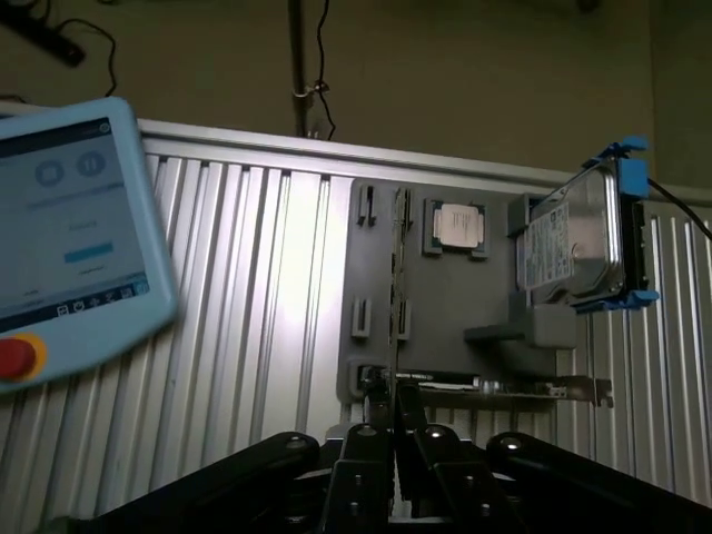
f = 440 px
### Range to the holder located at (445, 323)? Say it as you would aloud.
Forty-one centimetres

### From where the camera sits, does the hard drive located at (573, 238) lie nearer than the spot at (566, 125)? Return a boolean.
True

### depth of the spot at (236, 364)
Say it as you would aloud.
Thirty-nine centimetres

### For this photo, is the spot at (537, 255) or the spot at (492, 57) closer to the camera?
The spot at (537, 255)

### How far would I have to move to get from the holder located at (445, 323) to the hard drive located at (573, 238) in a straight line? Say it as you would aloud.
Fourteen centimetres

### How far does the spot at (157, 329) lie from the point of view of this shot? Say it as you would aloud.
Thirty-six centimetres

